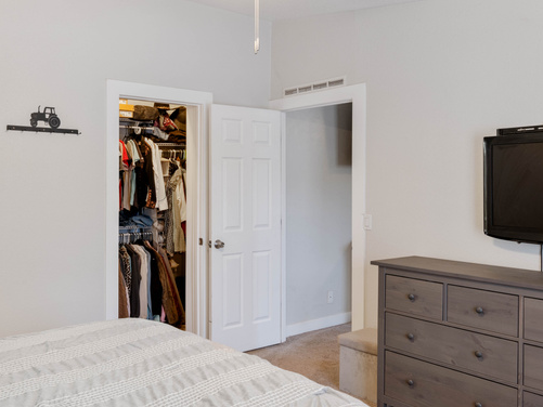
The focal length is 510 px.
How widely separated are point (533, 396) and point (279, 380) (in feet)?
5.09

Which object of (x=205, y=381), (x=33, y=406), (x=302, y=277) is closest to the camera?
(x=33, y=406)

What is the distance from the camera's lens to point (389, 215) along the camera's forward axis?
145 inches

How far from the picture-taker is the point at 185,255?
14.0 ft

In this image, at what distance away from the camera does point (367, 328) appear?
12.0 feet

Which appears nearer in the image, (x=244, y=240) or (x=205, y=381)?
(x=205, y=381)

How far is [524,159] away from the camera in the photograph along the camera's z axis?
3093mm

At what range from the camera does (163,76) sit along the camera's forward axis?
3.54m

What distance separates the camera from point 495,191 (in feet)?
10.5

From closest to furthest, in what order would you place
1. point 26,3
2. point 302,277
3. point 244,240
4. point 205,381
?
point 205,381, point 26,3, point 244,240, point 302,277

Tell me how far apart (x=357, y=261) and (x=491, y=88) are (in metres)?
1.40

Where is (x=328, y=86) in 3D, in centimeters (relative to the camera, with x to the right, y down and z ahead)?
(39, -88, 396)

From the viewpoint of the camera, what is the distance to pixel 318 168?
480cm

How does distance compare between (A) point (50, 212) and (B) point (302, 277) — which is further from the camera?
(B) point (302, 277)

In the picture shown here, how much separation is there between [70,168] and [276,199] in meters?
1.75

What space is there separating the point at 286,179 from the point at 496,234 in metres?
1.79

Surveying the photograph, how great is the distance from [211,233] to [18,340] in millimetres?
2025

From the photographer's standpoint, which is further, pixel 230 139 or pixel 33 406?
pixel 230 139

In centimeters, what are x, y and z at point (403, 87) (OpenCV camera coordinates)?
(83, -77, 360)

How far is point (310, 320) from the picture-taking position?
4739 millimetres

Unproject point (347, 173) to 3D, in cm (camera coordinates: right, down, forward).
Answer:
(67, -29, 508)

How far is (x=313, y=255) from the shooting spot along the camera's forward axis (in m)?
4.76

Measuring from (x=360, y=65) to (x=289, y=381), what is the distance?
2717mm
